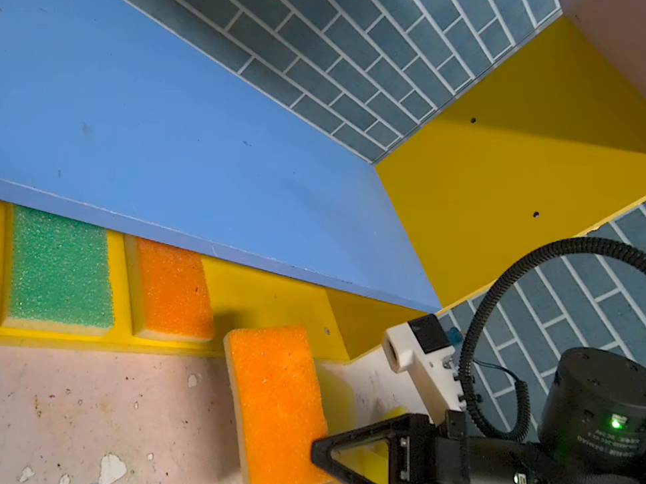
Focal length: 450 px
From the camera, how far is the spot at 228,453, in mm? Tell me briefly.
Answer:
The spot at 228,453 is at a depth of 374 mm.
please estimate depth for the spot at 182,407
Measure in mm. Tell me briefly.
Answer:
Measured from the camera, the spot at 182,407 is 360 mm away.
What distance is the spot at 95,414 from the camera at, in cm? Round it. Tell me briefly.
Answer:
In camera coordinates, the spot at 95,414 has a depth of 30 cm.
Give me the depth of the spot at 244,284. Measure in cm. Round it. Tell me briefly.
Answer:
In camera coordinates, the spot at 244,284 has a depth of 49 cm.
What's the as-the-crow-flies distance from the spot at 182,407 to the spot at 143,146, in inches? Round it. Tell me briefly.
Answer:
The straight-line distance between the spot at 182,407 and the spot at 143,146 is 8 in.
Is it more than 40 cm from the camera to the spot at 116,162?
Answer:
nope
